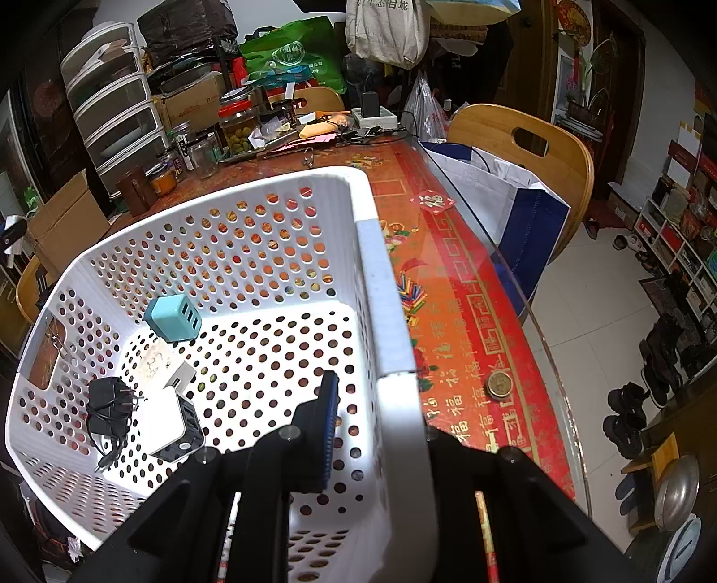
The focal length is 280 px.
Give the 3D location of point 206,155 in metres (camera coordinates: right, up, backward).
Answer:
(-0.350, 0.353, -0.506)

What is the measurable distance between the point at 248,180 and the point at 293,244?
0.384 m

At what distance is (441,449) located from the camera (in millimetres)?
73

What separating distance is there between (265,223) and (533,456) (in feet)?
0.832

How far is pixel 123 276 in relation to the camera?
0.196 m

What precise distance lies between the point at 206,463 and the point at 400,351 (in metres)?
0.066

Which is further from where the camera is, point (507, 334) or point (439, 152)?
point (439, 152)

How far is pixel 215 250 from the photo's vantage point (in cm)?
19.3

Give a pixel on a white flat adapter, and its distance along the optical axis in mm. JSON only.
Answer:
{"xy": [157, 358], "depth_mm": 187}

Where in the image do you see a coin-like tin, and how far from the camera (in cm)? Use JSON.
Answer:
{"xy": [498, 385], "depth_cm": 18.1}

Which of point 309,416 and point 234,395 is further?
point 234,395

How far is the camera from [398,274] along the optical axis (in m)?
0.265

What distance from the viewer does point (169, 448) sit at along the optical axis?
0.139 metres

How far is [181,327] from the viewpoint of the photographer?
0.214 meters

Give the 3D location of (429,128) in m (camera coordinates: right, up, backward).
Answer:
(0.214, 0.520, -0.667)

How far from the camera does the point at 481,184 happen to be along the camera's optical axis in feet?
1.397

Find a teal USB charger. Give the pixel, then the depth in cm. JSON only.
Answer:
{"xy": [172, 318], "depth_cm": 20.4}

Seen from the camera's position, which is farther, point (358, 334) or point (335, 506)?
point (358, 334)

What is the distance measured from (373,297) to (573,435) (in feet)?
0.654

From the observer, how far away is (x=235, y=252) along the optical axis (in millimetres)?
195
